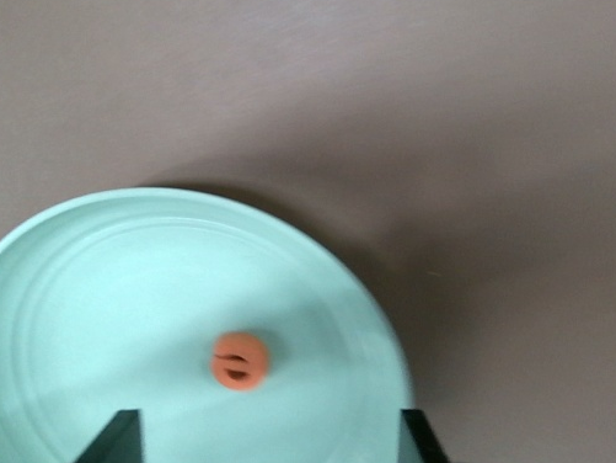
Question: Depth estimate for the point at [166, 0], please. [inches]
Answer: 7.0 inches, roughly.

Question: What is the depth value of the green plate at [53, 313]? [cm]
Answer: Maybe 21.0 centimetres.

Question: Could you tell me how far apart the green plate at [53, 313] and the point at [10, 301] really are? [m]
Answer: Just about 0.018 metres.

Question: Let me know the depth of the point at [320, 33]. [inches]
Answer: It's roughly 7.0 inches from the lens.

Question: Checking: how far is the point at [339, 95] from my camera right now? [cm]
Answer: I'd say 18.4 centimetres.

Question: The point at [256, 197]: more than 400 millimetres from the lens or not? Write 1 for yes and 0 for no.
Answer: 0

